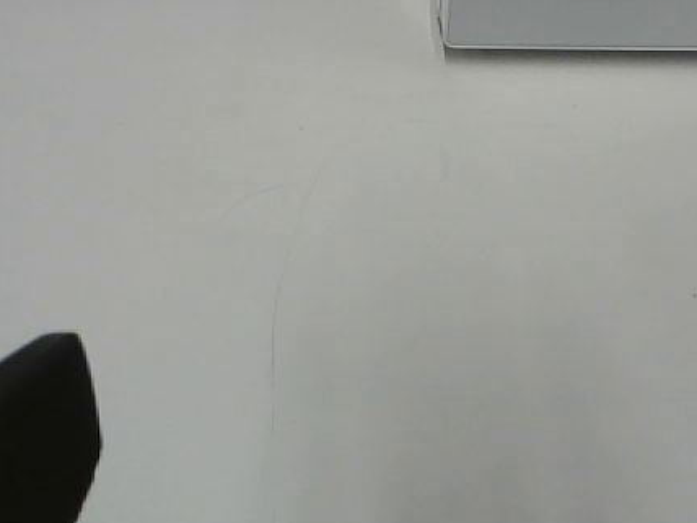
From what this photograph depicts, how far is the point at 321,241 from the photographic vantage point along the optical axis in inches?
17.59

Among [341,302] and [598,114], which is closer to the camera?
[341,302]

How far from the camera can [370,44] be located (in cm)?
54.6

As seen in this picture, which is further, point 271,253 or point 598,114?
point 598,114

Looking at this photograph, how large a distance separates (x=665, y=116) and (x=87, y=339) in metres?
0.363

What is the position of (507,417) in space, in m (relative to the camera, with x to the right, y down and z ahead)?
(0.075, 0.073, 0.381)

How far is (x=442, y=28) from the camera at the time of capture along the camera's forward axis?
20.82 inches

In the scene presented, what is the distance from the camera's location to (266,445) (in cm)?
37.9

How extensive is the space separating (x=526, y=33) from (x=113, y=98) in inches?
10.62

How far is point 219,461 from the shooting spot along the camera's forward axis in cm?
37.6

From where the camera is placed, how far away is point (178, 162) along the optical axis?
19.13 inches

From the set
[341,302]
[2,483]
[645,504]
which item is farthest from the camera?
[341,302]

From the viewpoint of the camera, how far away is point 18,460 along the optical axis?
10.6cm

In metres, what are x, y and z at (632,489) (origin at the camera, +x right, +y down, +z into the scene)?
(0.126, 0.101, 0.360)

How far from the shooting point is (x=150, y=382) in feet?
1.315

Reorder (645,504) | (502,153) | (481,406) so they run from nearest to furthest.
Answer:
(645,504), (481,406), (502,153)

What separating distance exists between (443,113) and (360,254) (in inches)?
4.85

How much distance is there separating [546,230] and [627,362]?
8.8 centimetres

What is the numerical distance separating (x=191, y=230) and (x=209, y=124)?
85 mm

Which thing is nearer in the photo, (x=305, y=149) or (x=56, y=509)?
(x=56, y=509)

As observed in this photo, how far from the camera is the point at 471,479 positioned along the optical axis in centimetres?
36.5

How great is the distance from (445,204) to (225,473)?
18.9 centimetres

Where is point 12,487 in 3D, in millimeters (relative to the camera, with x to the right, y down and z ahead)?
(-40, 27, 104)
